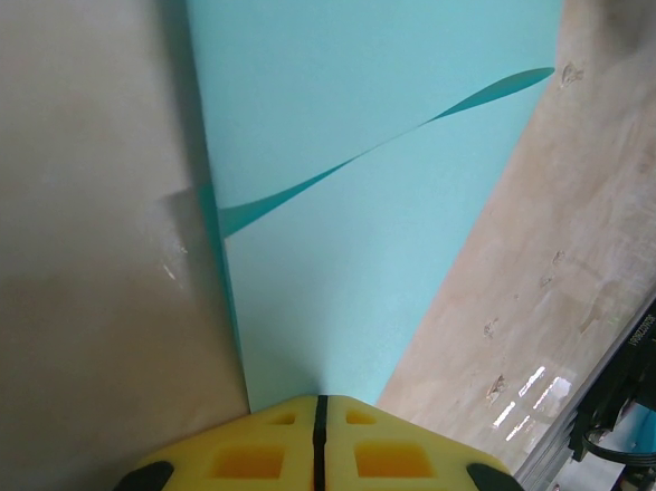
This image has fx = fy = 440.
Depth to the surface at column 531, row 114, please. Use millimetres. 116 mm
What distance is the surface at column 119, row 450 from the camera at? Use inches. 2.5 in
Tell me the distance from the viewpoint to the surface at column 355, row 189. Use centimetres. 7.9 cm
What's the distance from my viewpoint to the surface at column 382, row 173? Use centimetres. 8.3 cm
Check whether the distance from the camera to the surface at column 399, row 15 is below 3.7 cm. No
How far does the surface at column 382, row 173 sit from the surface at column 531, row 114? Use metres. 0.058 m
